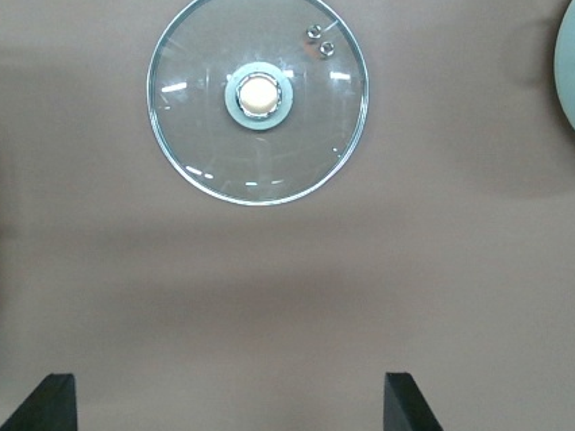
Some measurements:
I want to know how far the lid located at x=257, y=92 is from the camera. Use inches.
about 20.4 inches
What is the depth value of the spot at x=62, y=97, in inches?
about 21.6 inches
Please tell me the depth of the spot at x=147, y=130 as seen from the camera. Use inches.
about 22.1 inches
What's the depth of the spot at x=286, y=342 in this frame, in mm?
about 625 millimetres
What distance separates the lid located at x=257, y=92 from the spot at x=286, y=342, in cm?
about 29.4 centimetres
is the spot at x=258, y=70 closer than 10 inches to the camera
no
